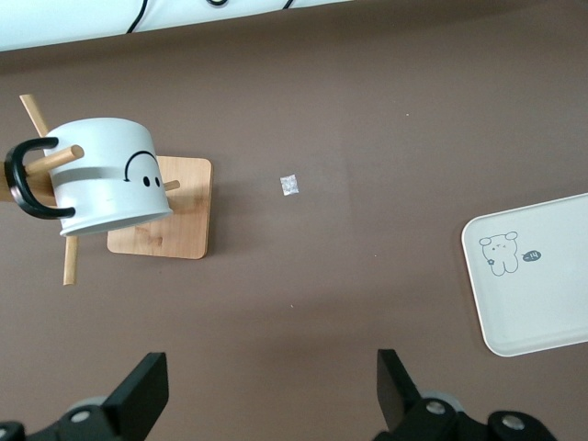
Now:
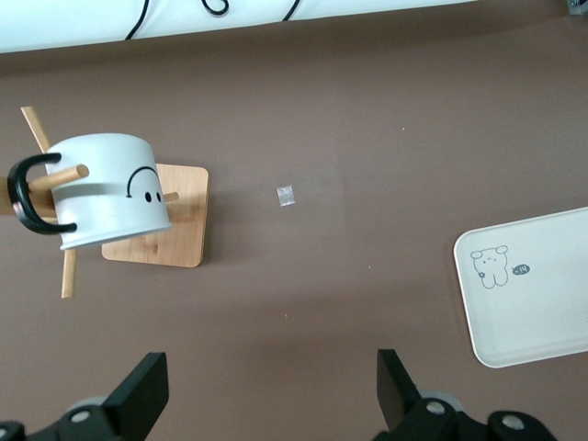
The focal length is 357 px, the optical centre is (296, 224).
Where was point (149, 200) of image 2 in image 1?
[147, 185]
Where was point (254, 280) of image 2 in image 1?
[259, 271]
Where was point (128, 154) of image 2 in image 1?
[125, 138]
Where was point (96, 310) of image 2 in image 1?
[102, 303]
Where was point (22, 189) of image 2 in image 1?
[19, 173]
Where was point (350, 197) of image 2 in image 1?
[354, 185]
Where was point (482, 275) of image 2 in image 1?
[492, 262]
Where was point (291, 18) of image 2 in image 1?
[292, 6]
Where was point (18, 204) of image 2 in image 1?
[16, 188]
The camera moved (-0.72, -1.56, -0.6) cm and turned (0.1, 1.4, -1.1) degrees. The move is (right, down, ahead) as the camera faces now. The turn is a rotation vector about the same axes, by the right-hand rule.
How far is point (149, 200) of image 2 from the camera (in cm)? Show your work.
Same point in image 1: (147, 185)
Lens distortion: small
Corrected for the turn = (147, 185) rotated by (-0.1, -1.4, 1.1) degrees = (137, 182)
Parallax in y = 182 − 200 = -18 px
Pixels from centre = 182 − 224 = -42 px
Depth = (focal length × move down − pixels from centre × move ahead) / parallax = (357 × (-1.56) − (-42) × (-0.6)) / (-18) = (-556.92 − 25.2) / (-18) = -582.12 / (-18) = 32.3 cm
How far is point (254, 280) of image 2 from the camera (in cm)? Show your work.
Same point in image 1: (259, 271)
Lens distortion: small
Corrected for the turn = (259, 271) rotated by (-0.1, -1.4, 1.1) degrees = (249, 271)
Parallax in y = 271 − 280 = -9 px, too small to triangulate
Depth by eye ≈ 57.2 cm
